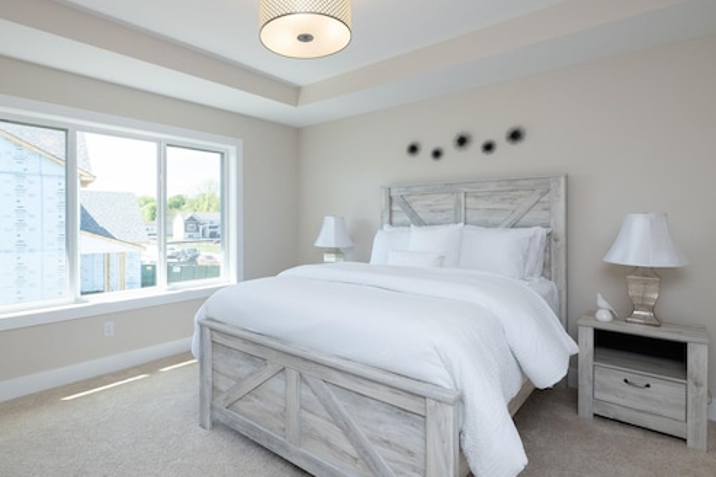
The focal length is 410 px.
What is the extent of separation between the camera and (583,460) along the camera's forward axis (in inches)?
89.5

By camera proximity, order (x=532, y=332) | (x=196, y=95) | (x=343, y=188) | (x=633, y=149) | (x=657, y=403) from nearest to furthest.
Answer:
(x=532, y=332) → (x=657, y=403) → (x=633, y=149) → (x=196, y=95) → (x=343, y=188)

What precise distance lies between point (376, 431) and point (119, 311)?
2.73 meters

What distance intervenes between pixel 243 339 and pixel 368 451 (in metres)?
0.89

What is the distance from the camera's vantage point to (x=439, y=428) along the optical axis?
1.49m

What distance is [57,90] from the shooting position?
9.73 feet

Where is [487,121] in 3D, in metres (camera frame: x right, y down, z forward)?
(1.10, -1.01, 3.69)

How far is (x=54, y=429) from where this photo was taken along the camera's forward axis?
2343 millimetres

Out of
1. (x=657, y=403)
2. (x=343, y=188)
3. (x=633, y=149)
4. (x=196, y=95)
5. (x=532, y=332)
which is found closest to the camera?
(x=532, y=332)

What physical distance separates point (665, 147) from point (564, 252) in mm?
922

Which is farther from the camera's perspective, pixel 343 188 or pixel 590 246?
pixel 343 188

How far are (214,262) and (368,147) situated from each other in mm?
2057

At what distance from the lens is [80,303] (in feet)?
10.5

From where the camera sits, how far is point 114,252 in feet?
11.5

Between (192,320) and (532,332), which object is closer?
(532,332)

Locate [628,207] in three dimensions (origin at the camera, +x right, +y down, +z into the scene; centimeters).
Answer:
(188, -22, 309)

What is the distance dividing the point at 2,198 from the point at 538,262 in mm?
3993

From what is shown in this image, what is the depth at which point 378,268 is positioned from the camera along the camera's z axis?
2.92m

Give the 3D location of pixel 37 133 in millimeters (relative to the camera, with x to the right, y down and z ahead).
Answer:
(-2494, -817, 3001)

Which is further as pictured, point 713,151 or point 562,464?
point 713,151

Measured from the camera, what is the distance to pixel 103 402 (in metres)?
2.74

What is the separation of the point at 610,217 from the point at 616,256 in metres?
0.60

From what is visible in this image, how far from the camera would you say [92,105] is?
3.17 metres
